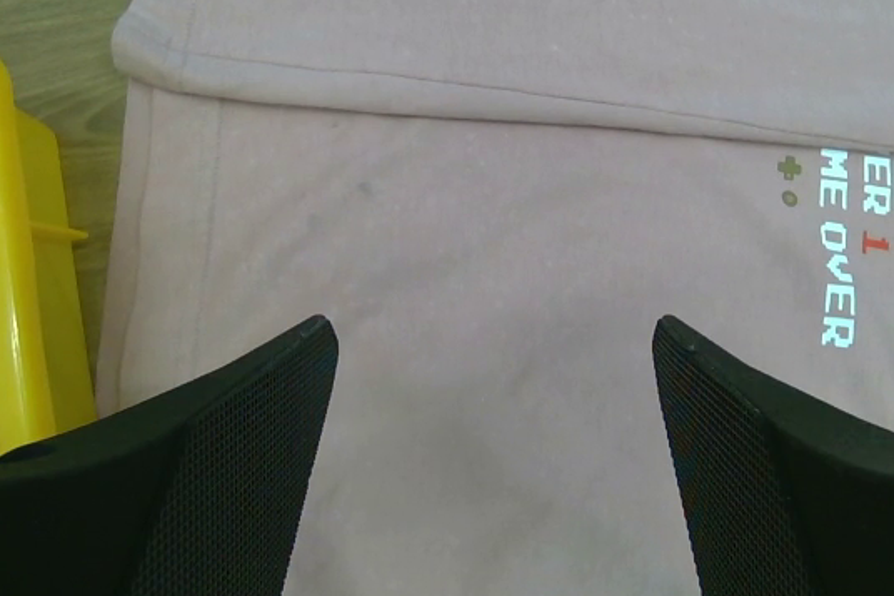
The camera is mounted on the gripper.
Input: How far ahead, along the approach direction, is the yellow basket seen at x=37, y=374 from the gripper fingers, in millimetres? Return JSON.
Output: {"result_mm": 15}
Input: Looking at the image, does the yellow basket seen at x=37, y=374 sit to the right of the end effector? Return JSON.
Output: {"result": false}
